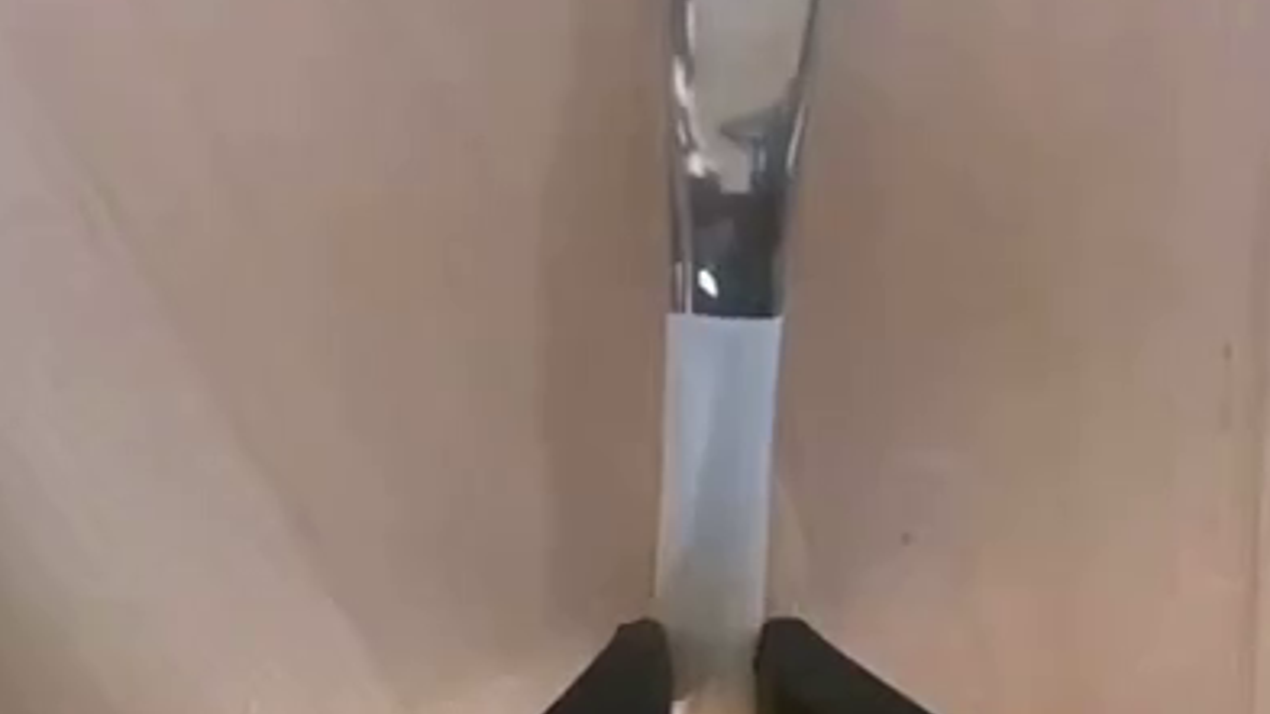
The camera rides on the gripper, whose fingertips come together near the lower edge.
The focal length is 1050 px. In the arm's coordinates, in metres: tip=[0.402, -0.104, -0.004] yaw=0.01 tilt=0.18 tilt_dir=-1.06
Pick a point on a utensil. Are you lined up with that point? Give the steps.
Utensil: at (725, 411)
Spot straight below the gripper: (688, 677)
Error right in the image: about 0.001 m
Error up in the image: about 0.031 m
Image right, in the arm's axes = (cos(yaw), sin(yaw)) = (cos(0.01), sin(0.01)) = (1.000, 0.010)
Image up, in the arm's axes = (-sin(yaw), cos(yaw)) = (-0.010, 1.000)
Move = error right * image right + error up * image up = 0.001 * (1.000, 0.010) + 0.031 * (-0.010, 1.000) = (0.001, 0.031) m
Target = tip + move = (0.402, -0.104) + (0.001, 0.031) = (0.403, -0.073) m
Length of the move = sqrt(0.001^2 + 0.031^2) = 0.031 m
Lined up (within 0.02 m)? 0.031 >= 0.02, so no
